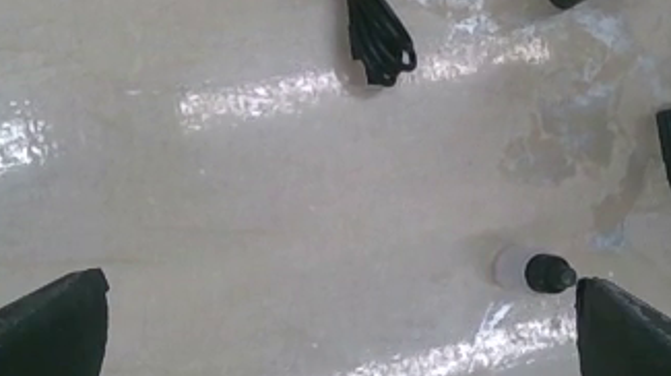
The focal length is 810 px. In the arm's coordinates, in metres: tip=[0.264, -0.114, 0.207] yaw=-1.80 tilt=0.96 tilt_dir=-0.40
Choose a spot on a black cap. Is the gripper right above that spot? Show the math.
Black cap: pixel (550, 275)
Going straight down, the gripper lands at: (249, 257)
Error right in the image: about 0.119 m
Error up in the image: about -0.008 m
Image right, in the arm's axes = (cos(yaw), sin(yaw)) = (cos(-1.80), sin(-1.80)) = (-0.227, -0.974)
Image up, in the arm's axes = (-sin(yaw), cos(yaw)) = (0.974, -0.227)
Move = error right * image right + error up * image up = 0.119 * (-0.227, -0.974) + (-0.008) * (0.974, -0.227) = (-0.035, -0.114) m
New position = tip + move = (0.264, -0.114) + (-0.035, -0.114) = (0.229, -0.228) m
Distance to move = sqrt((-0.035)^2 + (-0.114)^2) = 0.119 m
Lined up (within 0.02 m)? 0.119 >= 0.02, so no
